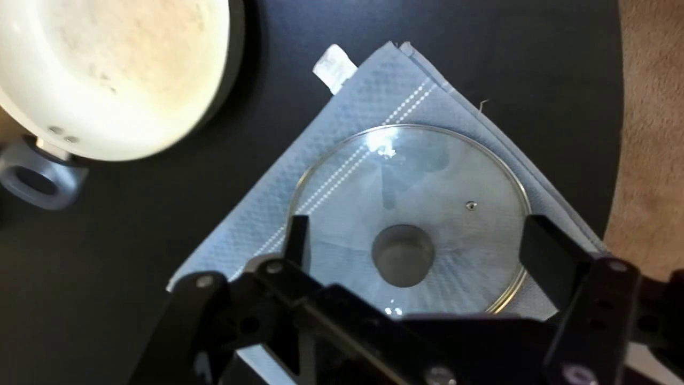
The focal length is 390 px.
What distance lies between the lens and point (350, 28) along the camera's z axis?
1.225ft

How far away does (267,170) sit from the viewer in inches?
17.02

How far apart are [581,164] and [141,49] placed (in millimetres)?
455

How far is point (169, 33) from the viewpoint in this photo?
391mm

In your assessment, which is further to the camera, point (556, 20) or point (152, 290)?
point (152, 290)

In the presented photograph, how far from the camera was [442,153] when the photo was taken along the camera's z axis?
397 mm

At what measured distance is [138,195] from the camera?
46.6 centimetres

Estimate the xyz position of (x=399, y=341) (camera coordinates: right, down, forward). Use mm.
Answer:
(11, 30, 79)

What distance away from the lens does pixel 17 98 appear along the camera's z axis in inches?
14.89

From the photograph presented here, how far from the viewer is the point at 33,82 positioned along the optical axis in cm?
39.2

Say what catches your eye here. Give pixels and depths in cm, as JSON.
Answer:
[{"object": "knob", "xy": [403, 256], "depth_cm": 40.4}]

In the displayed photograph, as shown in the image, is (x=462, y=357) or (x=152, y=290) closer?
(x=462, y=357)

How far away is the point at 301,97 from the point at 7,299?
518 mm

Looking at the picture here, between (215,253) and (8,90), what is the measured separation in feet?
0.844

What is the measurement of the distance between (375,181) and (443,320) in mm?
323

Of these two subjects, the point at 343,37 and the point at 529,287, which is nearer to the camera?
the point at 343,37

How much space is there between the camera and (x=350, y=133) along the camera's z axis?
40.3 centimetres

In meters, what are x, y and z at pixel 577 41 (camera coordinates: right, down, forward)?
(0.208, -0.136, 0.351)
